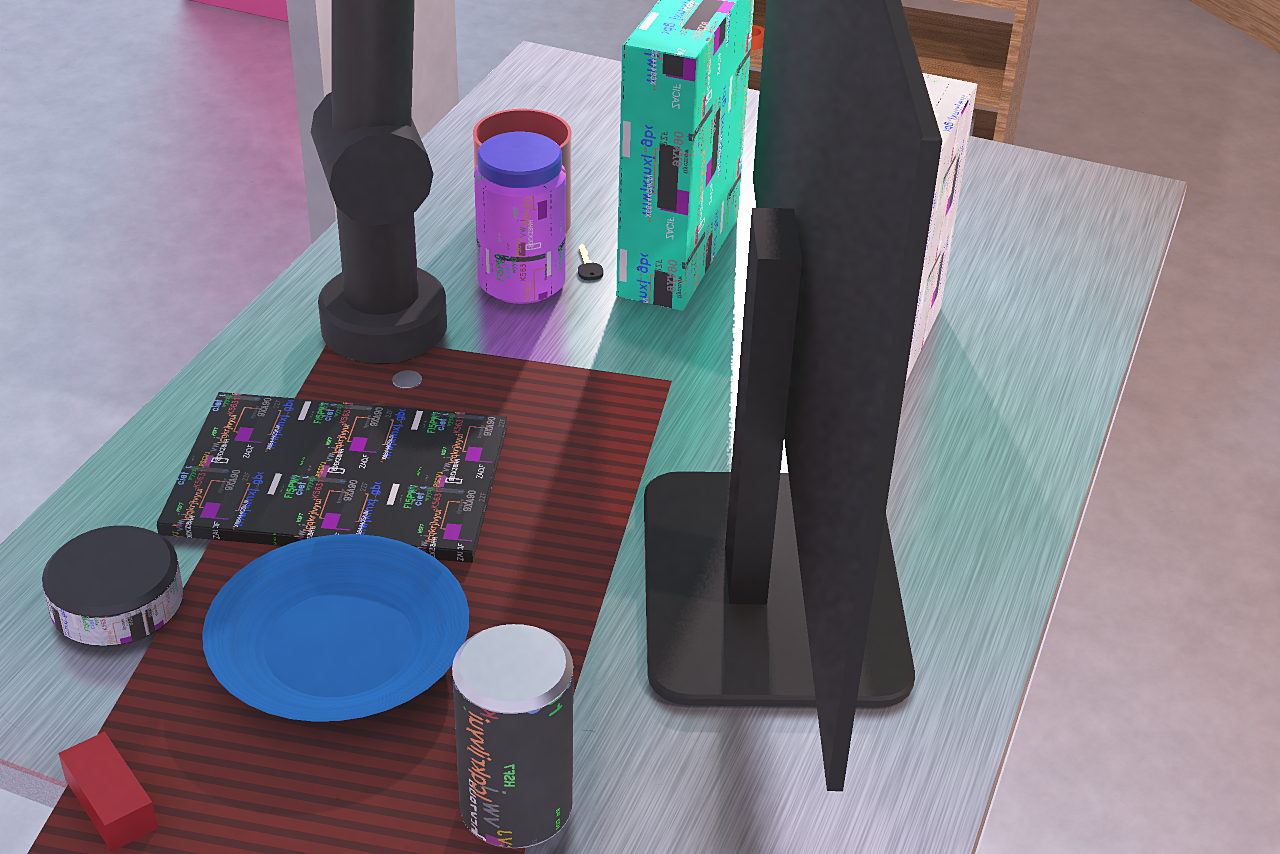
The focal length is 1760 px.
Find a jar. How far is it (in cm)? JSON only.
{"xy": [520, 217], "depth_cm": 138.5}
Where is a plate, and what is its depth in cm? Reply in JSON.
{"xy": [335, 627], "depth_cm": 114.1}
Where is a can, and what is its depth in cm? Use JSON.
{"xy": [514, 734], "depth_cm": 94.7}
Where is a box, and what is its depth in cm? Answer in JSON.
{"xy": [680, 145], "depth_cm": 134.8}
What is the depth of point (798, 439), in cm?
101.1
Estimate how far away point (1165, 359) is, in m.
2.984
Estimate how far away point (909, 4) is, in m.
4.049
